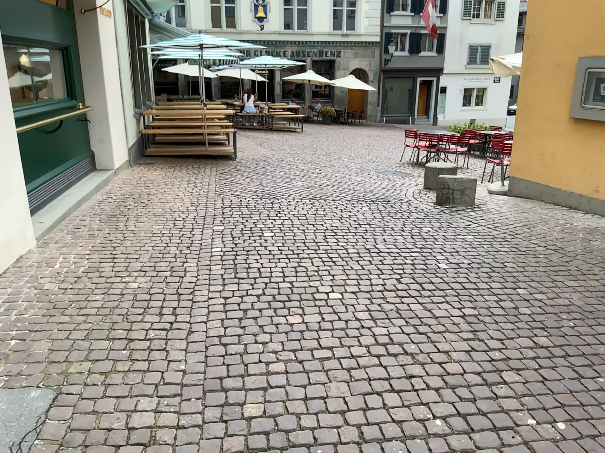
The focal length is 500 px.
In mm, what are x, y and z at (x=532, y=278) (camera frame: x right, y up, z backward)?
(1908, -421, -4098)

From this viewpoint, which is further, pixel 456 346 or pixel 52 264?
pixel 52 264

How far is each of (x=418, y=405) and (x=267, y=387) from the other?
74 cm

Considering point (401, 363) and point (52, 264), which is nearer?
point (401, 363)

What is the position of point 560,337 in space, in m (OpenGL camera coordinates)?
(1.61, -0.68, -3.08)

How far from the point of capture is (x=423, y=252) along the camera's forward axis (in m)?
4.68

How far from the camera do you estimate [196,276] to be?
3.98m

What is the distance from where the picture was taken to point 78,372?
2.62 metres

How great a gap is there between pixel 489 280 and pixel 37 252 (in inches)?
148

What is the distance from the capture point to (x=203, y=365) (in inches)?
107

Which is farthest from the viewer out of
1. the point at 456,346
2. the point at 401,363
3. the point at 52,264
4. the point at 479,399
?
the point at 52,264

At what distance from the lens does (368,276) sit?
4.06 metres

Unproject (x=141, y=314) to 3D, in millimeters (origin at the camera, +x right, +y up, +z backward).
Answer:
(-1027, -575, -3320)

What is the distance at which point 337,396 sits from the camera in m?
2.46

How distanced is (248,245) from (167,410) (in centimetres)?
248

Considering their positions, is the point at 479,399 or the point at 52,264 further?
the point at 52,264

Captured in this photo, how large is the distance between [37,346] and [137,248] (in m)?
1.82

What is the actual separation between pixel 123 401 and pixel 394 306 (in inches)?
73.9

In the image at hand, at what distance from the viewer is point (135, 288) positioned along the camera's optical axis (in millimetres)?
3723

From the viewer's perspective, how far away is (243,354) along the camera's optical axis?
9.34ft

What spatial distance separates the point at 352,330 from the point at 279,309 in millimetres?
559

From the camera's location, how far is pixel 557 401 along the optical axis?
2439mm

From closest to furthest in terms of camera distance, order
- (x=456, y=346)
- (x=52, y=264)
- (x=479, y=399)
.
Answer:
(x=479, y=399), (x=456, y=346), (x=52, y=264)
